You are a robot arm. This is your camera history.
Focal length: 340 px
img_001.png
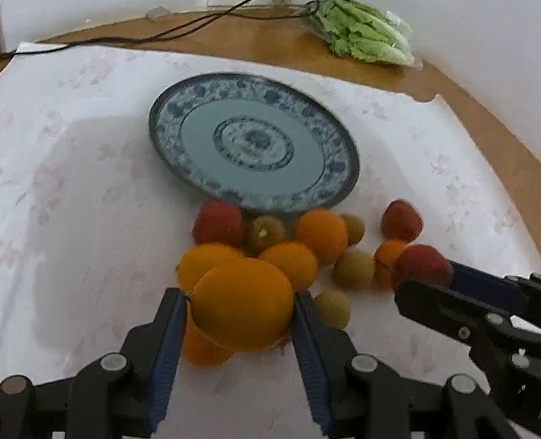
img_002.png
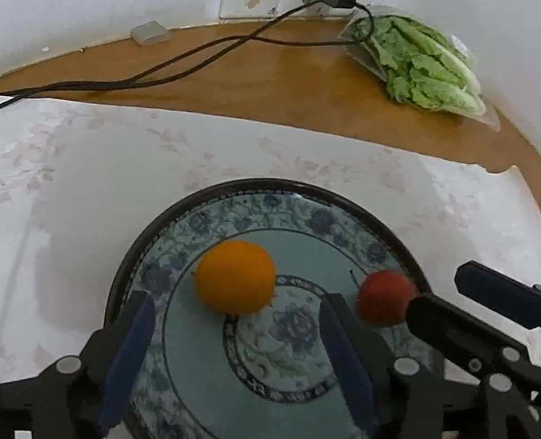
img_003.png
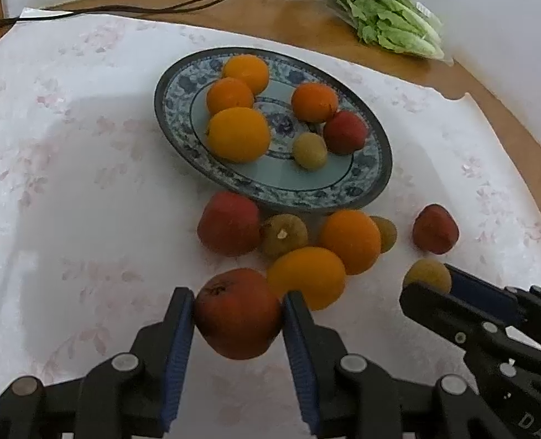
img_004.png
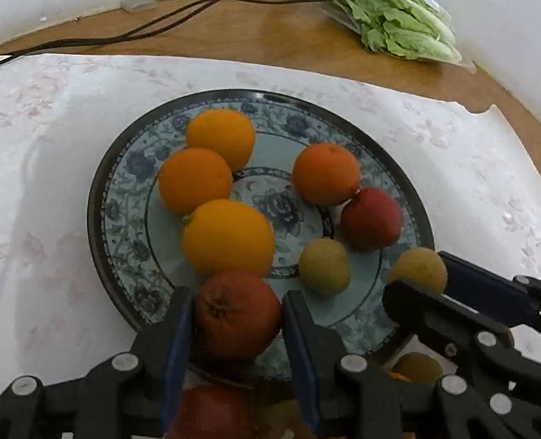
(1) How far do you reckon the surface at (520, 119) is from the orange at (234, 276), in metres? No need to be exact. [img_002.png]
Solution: 0.61 m or so.
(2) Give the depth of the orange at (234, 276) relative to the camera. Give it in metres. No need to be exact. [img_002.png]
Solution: I'd say 0.14 m.
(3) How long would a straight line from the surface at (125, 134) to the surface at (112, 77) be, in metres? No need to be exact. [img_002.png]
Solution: Roughly 0.08 m.
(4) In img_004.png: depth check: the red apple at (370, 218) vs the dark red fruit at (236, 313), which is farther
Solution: The more distant is the red apple.
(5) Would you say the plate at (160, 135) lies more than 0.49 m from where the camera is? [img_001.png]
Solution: No
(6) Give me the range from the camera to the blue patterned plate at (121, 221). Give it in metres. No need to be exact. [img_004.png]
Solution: Looks like 0.14 m.
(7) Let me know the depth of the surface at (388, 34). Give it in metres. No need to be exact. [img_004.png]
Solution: Maybe 0.36 m.
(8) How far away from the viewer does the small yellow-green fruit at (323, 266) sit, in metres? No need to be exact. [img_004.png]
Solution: Depth: 0.14 m.
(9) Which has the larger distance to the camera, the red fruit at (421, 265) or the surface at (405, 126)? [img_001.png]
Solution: The surface at (405, 126), by depth.
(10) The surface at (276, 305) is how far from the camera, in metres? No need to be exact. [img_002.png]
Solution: It's roughly 0.17 m from the lens.
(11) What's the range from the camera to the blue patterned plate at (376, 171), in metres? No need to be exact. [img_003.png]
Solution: Somewhere near 0.23 m.
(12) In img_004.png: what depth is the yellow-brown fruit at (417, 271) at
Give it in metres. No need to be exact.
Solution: Approximately 0.13 m.
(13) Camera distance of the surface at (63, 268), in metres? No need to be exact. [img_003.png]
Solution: That's 0.14 m.
